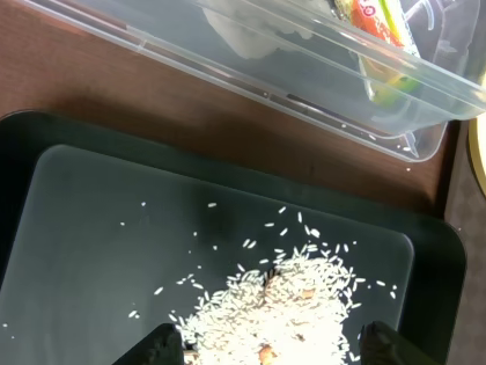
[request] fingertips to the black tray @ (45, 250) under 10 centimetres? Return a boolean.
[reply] false
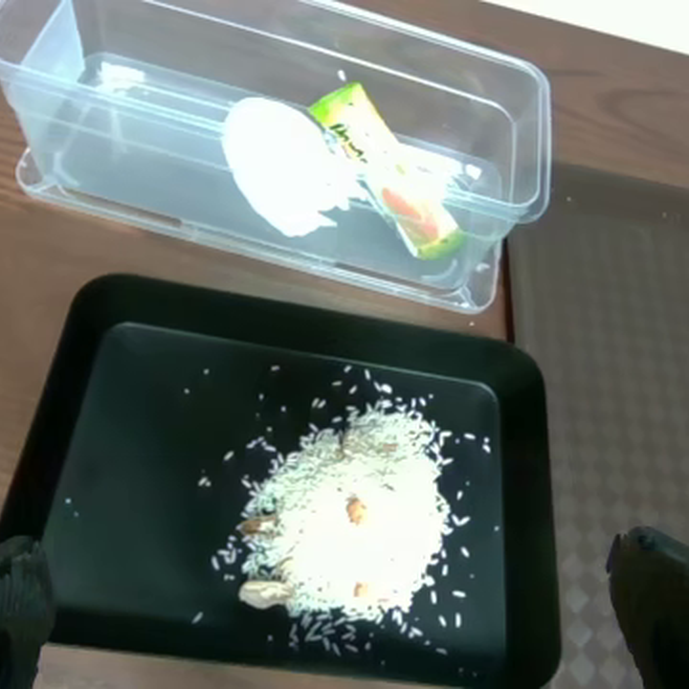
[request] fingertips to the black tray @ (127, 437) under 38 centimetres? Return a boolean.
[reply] true
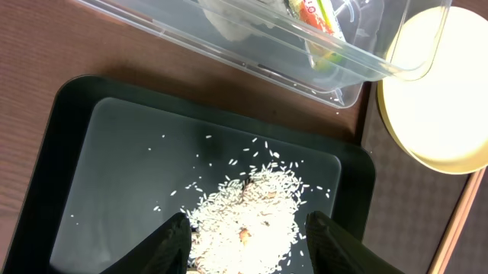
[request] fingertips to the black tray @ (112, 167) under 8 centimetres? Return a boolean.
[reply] false
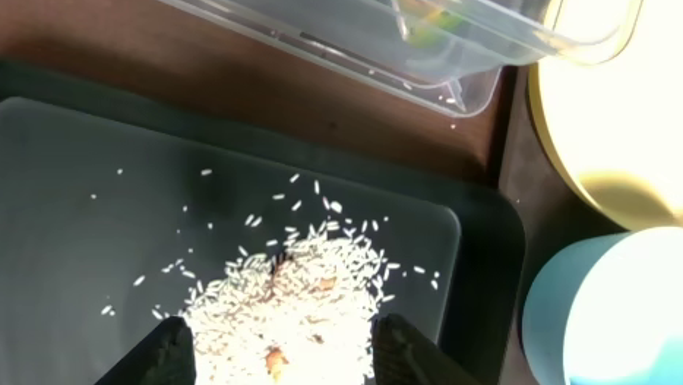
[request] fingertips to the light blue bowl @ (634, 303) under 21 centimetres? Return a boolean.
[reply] false
